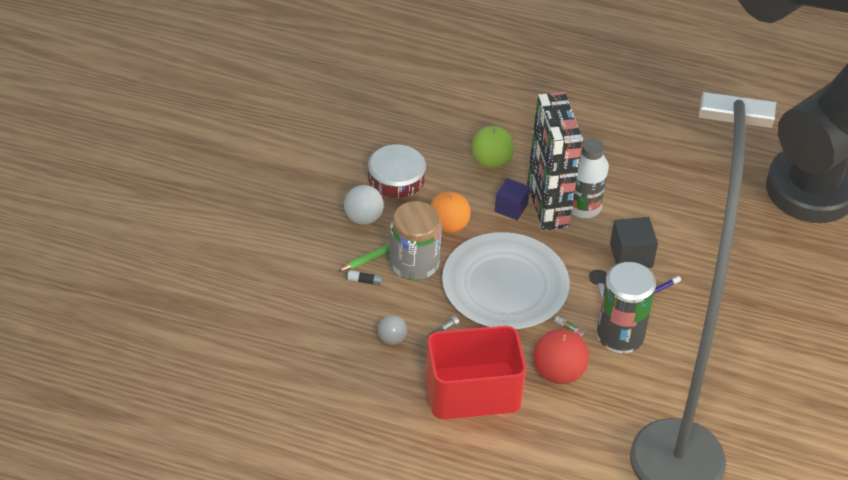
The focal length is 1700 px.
- camera depth of the spot at pixel (358, 469) (feet): 7
- depth of the spot at pixel (123, 452) (feet): 7
- Euclidean the spot at pixel (358, 469)–the battery at (364, 277) (feet): 1
- Euclidean distance the spot at pixel (511, 188) to the ball at (392, 330) (feet): 1
